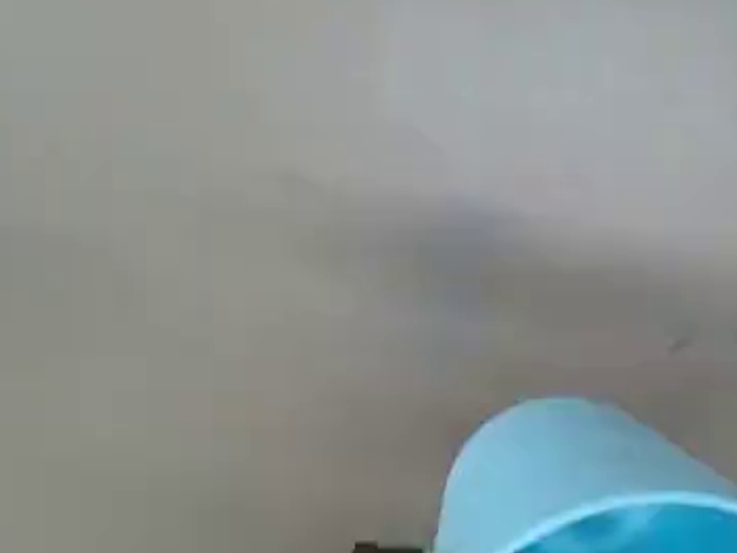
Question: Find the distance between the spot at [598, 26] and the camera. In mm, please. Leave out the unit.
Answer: 384

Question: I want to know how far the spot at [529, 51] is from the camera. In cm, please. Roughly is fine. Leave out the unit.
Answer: 39

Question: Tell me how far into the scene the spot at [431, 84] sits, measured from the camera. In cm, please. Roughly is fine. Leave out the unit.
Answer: 41

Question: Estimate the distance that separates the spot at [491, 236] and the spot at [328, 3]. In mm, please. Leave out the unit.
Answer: 140

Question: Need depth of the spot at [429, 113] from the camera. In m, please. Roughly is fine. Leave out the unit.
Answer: 0.41

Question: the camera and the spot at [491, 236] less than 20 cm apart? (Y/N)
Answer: N

